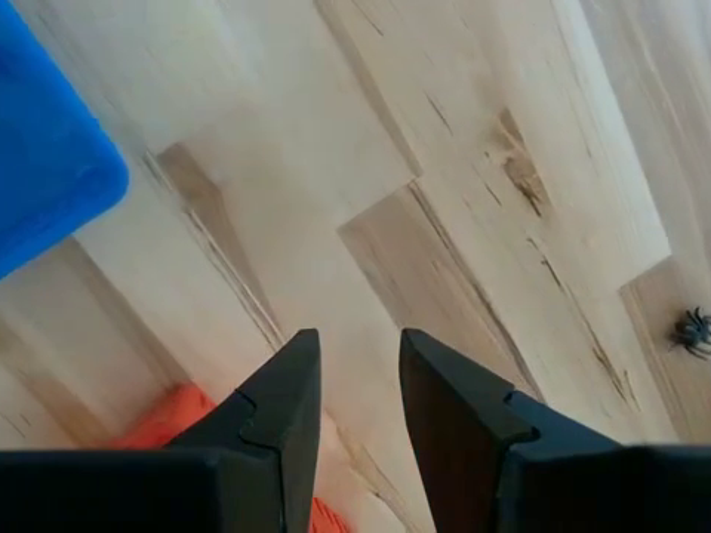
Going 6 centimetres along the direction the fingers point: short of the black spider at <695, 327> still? Yes
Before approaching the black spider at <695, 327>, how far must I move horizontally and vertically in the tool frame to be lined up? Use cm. You'd move 18.3 centimetres to the right and 6.0 centimetres down.
